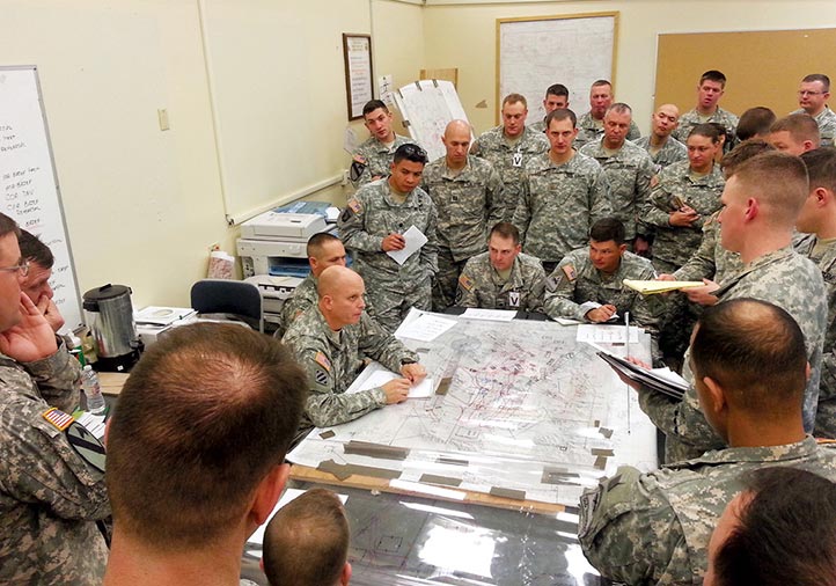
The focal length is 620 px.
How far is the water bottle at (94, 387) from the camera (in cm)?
249.2
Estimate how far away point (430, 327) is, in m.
2.984
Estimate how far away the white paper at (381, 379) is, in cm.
242.2
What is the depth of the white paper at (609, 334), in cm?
288.1
